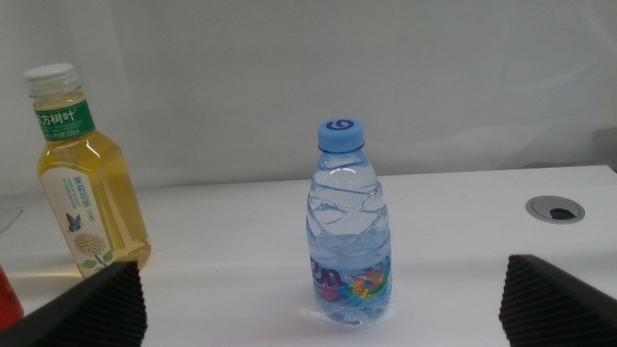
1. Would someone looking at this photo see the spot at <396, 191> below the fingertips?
no
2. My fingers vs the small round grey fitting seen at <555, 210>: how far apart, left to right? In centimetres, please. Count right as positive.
26.1
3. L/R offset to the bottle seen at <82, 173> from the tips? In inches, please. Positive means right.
-7.8
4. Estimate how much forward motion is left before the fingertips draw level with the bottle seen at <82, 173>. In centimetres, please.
24.8
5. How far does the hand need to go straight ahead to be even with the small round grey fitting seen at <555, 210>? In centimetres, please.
33.4
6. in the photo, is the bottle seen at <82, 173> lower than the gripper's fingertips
no
